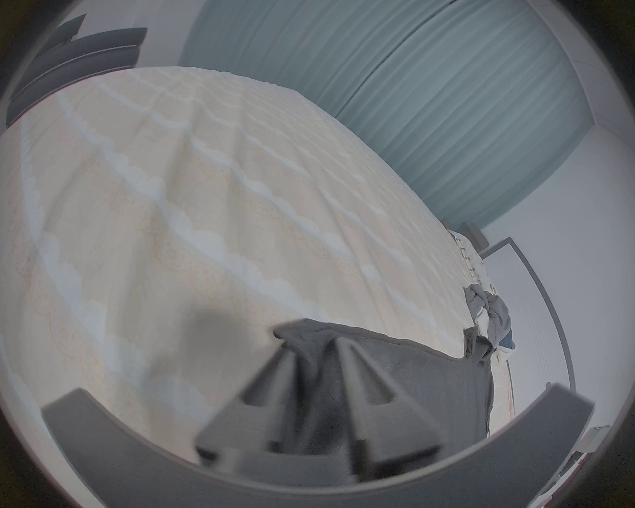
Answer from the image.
- What depth would a depth sensor at the camera report for point (243,256)? Reply in plain English.
- The distance from the camera to point (243,256) is 10.8 centimetres.
- Point (312,272) — depth? Reply in plain English.
- The depth at point (312,272) is 13.5 centimetres.
- How far from the camera would you say point (375,189) is? Reply in plain English.
- Relative to the camera, point (375,189) sits at a depth of 37.8 centimetres.
- Checking: how far is point (160,227) from my camera right now? Reply in plain English.
- From where the picture was taken, point (160,227) is about 8.0 centimetres away.
- How big is the depth gap between point (443,240) and point (327,301)? Reply in plain English.
- The difference in camera distance, point (443,240) minus point (327,301), is 58.2 centimetres.
- Point (246,304) is how far from the camera? Reply in plain English.
- The camera is separated from point (246,304) by 9.4 centimetres.
